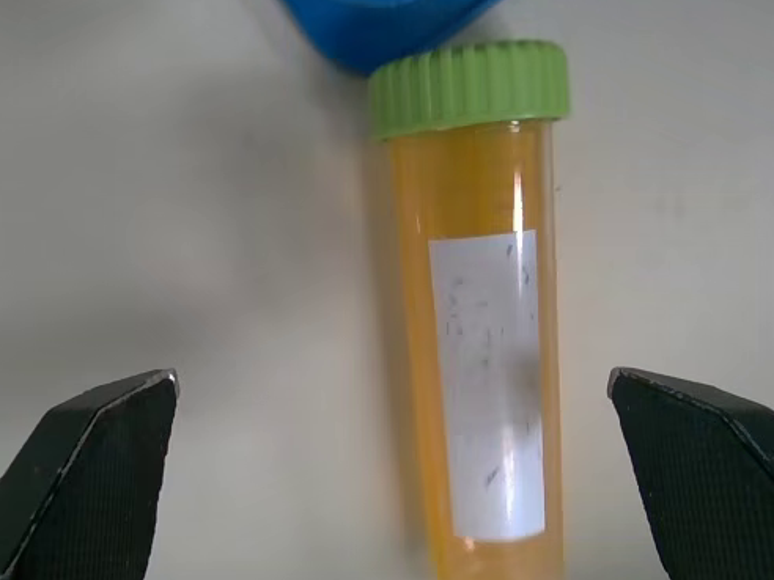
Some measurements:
**Looking at this picture, how long is the green cap (cm)? Digits only.**
3.3

**How much jaw opening does the green cap require (cm)? Digits only.**
1.2

